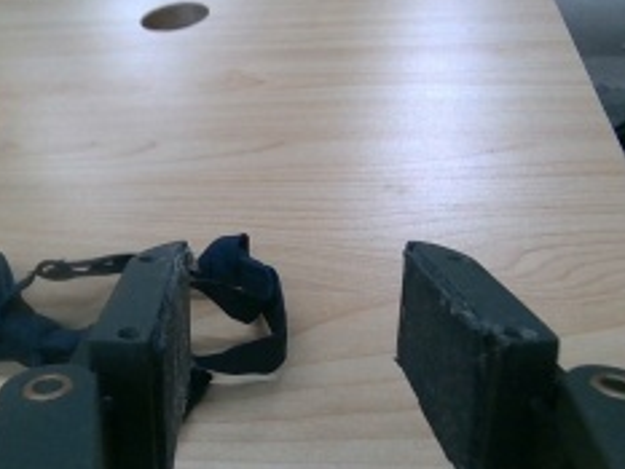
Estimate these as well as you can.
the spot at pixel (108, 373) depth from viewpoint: 3 in
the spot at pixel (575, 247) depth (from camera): 9 in
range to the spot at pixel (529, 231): 9 in
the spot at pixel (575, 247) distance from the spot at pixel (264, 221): 5 in
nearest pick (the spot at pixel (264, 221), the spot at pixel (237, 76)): The spot at pixel (264, 221)
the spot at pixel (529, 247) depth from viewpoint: 9 in
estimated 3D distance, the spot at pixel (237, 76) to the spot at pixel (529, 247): 8 in
